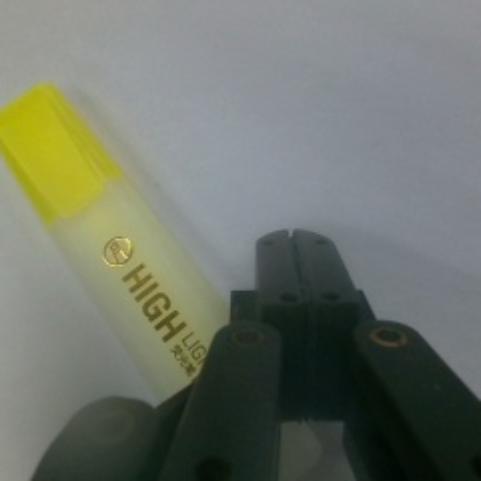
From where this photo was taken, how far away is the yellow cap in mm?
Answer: 114 mm
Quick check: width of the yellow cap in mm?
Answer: 22 mm
